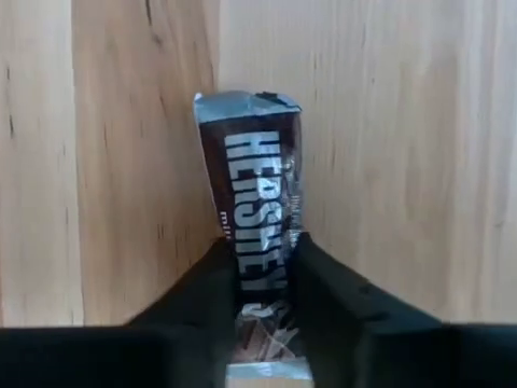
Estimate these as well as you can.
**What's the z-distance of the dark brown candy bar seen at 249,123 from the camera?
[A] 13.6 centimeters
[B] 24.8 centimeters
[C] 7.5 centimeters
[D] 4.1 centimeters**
C

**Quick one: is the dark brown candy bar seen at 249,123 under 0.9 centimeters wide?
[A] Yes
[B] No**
B

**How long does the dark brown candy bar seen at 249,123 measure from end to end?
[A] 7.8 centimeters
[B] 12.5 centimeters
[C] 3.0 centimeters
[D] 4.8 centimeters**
D

